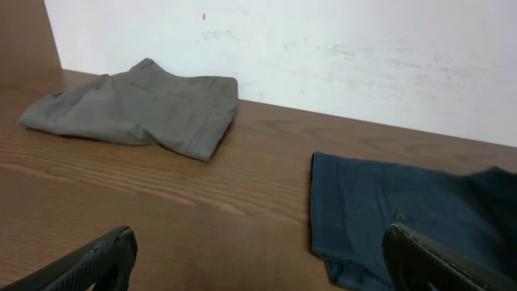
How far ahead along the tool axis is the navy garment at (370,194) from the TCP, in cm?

22.6 cm

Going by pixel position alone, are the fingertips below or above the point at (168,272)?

above

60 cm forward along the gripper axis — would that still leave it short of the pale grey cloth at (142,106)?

no

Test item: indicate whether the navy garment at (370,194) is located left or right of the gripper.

right

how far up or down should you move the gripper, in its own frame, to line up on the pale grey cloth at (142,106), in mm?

69 mm down

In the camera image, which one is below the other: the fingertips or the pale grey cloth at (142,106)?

the fingertips

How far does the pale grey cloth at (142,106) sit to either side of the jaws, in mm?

209 mm left

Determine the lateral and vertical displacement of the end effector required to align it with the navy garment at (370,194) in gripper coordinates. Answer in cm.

15.3 cm right; 14.7 cm down

